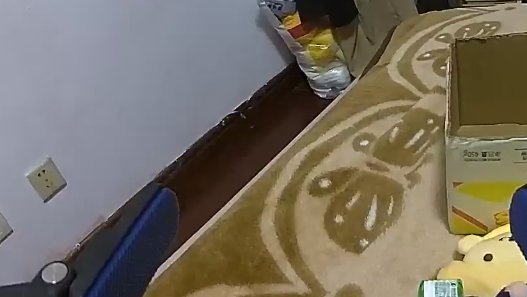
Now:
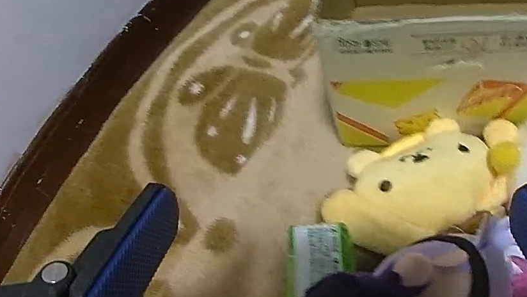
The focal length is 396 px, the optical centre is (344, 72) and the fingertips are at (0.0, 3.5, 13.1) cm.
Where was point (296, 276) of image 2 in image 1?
out of view
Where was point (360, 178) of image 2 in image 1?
[468, 253]
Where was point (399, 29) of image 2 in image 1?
[507, 144]
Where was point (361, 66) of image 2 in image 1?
[477, 170]
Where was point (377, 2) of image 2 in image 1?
[479, 122]
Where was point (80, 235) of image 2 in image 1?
[210, 290]
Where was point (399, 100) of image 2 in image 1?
[500, 197]
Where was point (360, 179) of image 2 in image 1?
[468, 254]
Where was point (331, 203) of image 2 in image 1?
[445, 271]
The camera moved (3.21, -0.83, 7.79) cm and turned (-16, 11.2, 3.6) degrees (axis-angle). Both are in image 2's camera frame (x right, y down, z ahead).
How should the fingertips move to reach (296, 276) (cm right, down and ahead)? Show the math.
In image 1: out of view, so can't triangulate
Depth by eye ≈ 15.0 cm
Right of the camera ≈ -2.0 cm
Down from the camera ≈ 8.6 cm
From the fingertips = (right, down, depth) − fingertips = (-2.0, 8.6, 15.0) − (0.0, 3.5, 13.1) = (-2.0, 5.1, 1.9) cm
Between the fingers? no
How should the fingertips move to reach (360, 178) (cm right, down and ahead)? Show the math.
In image 1: (468, 253)
Lens distortion: too large to triangulate
Depth by eye ≈ 20.4 cm
Right of the camera = (x − centre x) × depth ÷ focal length = (360 − 344) × 20.4 ÷ 396 = 0.8 cm
Down from the camera = (y − centre y) × depth ÷ focal length = (178 − 72) × 20.4 ÷ 396 = 5.5 cm
From the fingertips = (right, down, depth) − fingertips = (0.8, 5.5, 20.4) − (0.0, 3.5, 13.1) = (0.8, 2.0, 7.3) cm
Between the fingers? no
